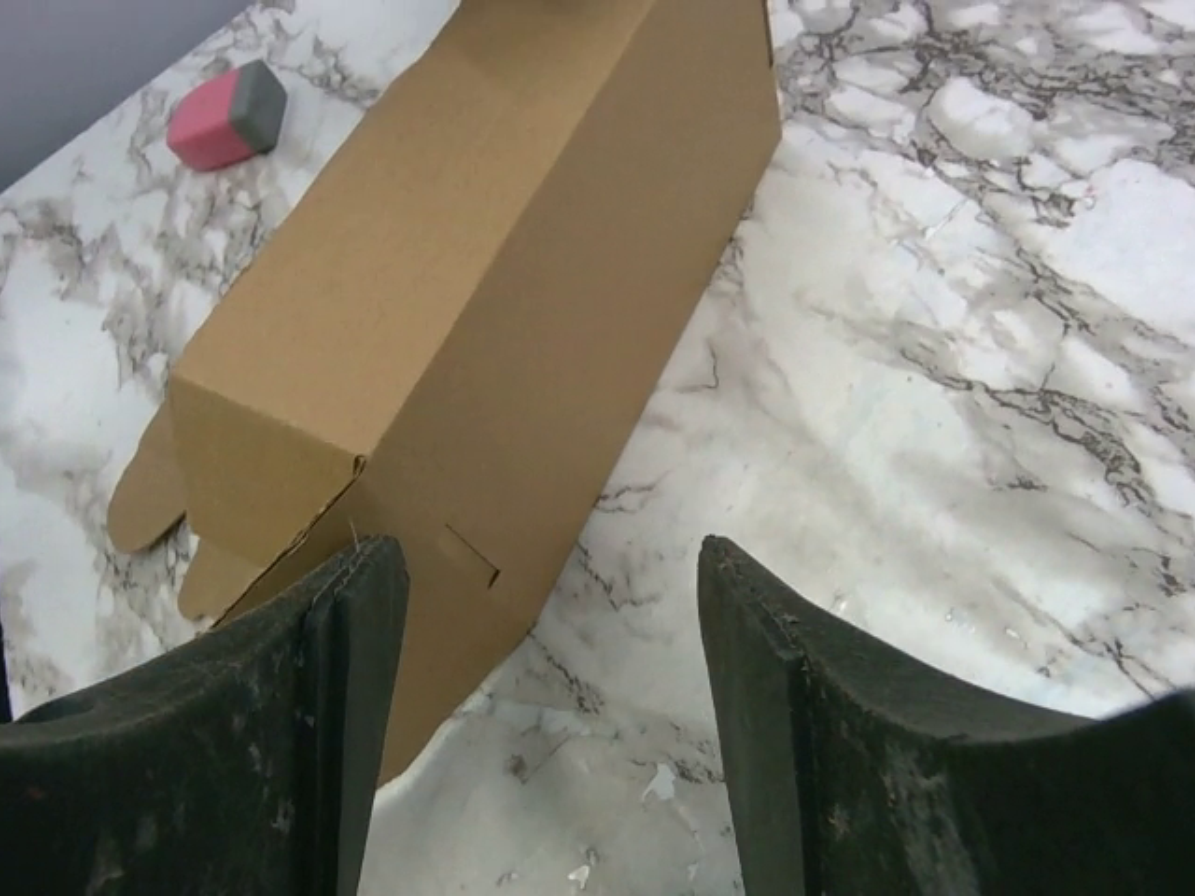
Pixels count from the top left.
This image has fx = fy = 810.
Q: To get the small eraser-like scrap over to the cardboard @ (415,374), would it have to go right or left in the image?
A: Right.
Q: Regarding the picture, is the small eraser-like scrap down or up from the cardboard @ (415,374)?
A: Up.
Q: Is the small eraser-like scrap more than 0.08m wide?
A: No.
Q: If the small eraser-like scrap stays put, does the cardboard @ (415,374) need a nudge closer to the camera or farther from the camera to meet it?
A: Farther.
